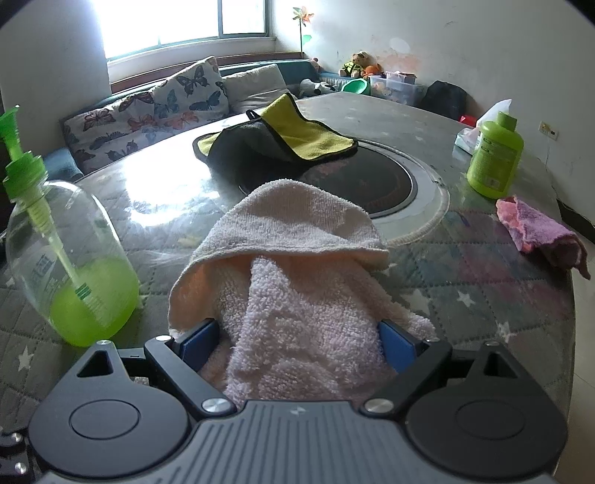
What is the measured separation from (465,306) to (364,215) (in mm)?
101

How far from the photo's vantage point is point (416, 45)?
1691 millimetres

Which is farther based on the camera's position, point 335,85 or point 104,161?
point 335,85

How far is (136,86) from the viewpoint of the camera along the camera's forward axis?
1392mm

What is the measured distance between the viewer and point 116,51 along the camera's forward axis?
1.523m

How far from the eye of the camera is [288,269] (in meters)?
0.130

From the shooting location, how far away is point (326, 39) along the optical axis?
2162 mm

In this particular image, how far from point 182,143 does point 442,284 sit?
43.1cm

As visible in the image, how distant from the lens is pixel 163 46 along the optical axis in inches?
70.67

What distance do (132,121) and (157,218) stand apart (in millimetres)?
1460

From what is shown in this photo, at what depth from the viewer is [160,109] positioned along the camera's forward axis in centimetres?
134.6

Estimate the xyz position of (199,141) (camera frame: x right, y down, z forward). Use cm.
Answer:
(-15.4, -18.4, 39.3)

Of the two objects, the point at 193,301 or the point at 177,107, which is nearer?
the point at 193,301

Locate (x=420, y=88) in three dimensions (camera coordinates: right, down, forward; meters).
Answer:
(0.992, -1.358, 1.763)

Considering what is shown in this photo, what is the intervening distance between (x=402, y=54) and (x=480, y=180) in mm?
2394

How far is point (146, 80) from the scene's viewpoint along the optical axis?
1.499 m

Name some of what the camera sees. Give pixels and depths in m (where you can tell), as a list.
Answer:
- green bottle (495,156): 0.255 m
- pale pink towel (298,268): 0.132 m
- purple rag (539,231)

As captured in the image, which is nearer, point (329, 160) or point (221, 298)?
point (221, 298)
